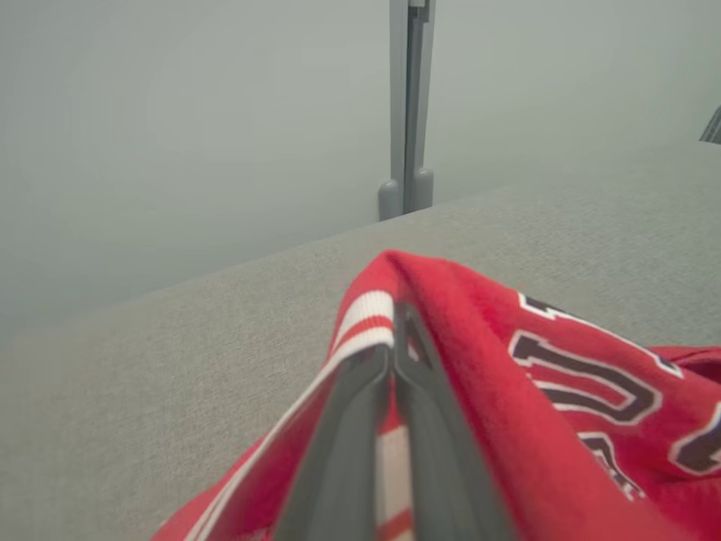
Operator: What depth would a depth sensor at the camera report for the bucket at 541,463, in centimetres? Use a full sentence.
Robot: No bucket in view, so I can't say.
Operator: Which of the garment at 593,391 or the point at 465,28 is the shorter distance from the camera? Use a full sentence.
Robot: Between the garment at 593,391 and the point at 465,28, the one that comes first in depth is the garment at 593,391.
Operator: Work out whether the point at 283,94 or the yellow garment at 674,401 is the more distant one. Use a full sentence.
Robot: There isn't a yellow garment in this view.
